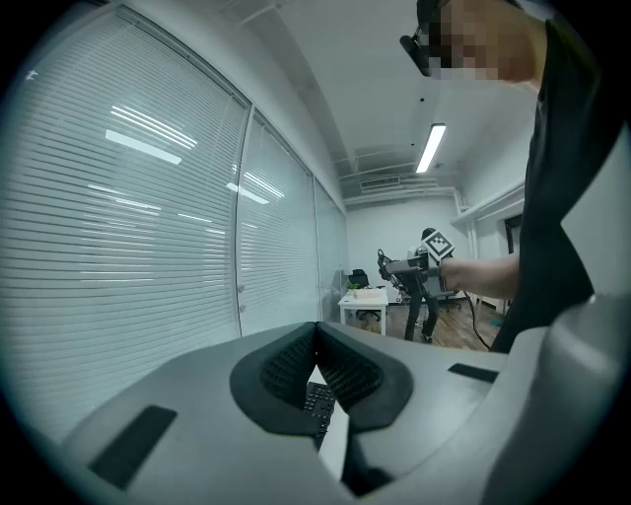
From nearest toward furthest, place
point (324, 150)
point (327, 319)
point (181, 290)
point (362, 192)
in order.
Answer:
1. point (181, 290)
2. point (327, 319)
3. point (324, 150)
4. point (362, 192)

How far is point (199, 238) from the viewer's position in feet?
1.765

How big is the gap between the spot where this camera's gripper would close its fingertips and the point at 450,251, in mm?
354

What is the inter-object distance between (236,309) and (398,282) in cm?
73.3

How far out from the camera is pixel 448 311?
277.1cm

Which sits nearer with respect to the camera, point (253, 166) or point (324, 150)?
point (253, 166)

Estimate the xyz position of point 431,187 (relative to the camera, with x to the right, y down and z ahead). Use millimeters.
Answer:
(2911, -1617, 3024)

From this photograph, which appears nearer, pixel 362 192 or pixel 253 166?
pixel 253 166

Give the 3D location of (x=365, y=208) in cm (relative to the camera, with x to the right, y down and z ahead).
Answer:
(138.1, -121.1, 394.4)

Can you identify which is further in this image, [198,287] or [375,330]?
[375,330]

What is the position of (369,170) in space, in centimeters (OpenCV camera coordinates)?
(126.4, -193.7, 314.8)

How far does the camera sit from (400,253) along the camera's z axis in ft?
11.789

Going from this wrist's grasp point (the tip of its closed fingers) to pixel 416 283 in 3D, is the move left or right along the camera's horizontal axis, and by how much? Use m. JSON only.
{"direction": "right", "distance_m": 0.245}

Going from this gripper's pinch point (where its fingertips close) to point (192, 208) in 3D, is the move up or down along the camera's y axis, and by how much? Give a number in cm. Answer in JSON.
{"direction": "up", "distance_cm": 23.6}

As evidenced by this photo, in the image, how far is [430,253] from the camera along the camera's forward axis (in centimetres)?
29.8

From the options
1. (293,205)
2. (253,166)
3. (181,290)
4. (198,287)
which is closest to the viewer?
(181,290)

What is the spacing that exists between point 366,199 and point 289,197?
9.726ft

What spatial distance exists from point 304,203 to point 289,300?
100.3 centimetres

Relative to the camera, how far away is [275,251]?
1.044m

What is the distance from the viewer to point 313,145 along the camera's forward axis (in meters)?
1.892

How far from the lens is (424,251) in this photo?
12.39 inches

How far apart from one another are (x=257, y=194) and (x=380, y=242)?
3.536 m

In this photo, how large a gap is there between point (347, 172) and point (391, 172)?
1.160m

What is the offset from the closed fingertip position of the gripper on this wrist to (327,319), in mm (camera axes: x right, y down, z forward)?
(163, 897, 1882)

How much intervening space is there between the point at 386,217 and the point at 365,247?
1.026 m

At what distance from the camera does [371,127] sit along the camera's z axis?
2.108 m

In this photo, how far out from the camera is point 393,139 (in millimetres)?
2322
